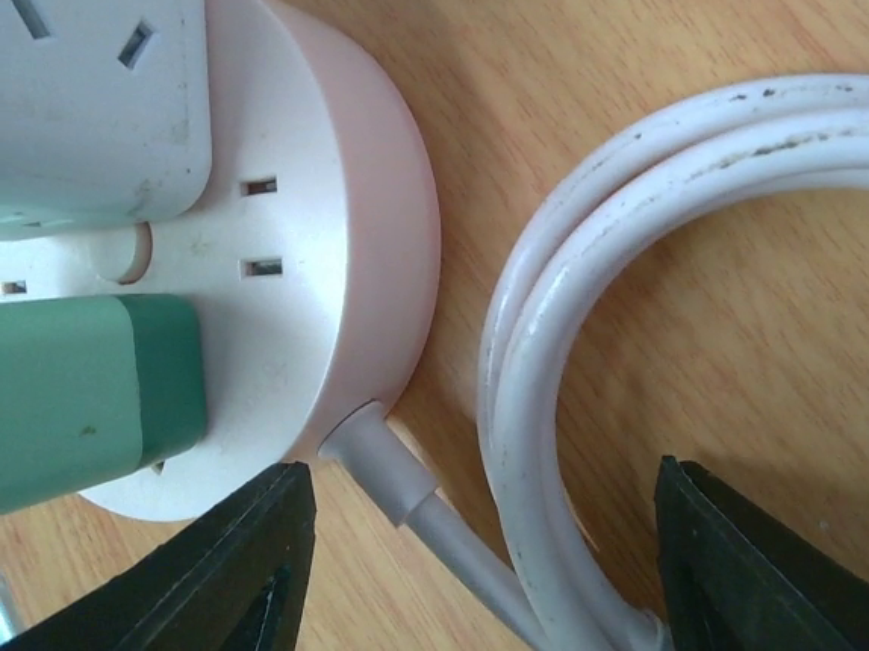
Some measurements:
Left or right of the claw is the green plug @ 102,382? Left, that's it.
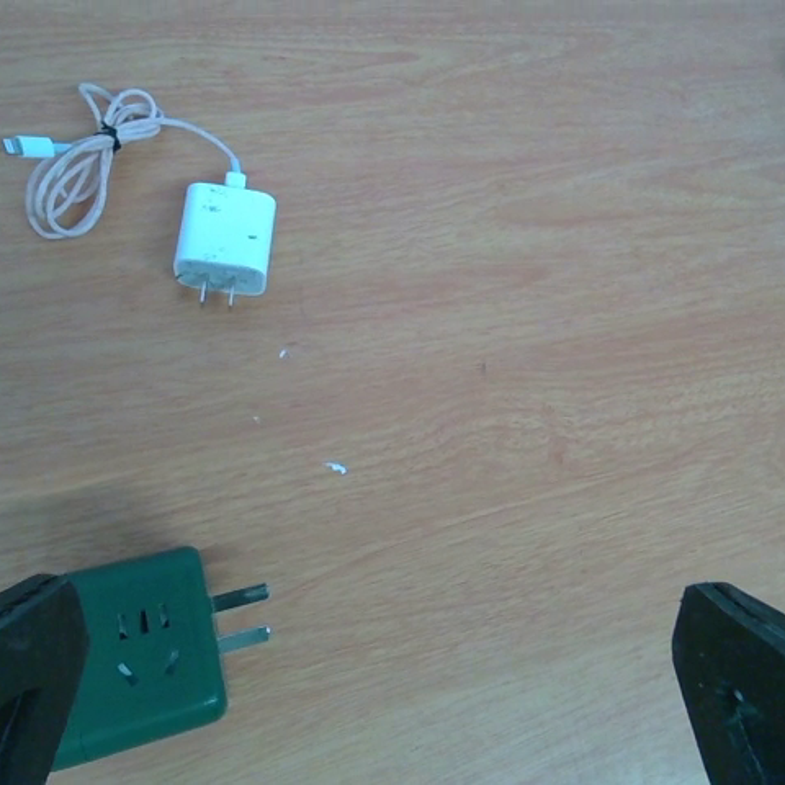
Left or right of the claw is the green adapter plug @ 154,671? Left, that's it.
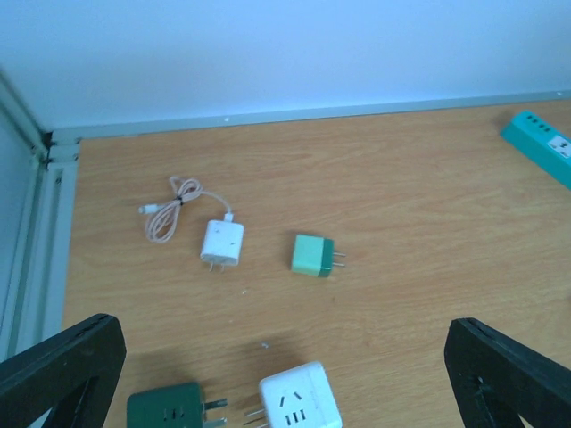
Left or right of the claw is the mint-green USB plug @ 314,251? Right, that's it.
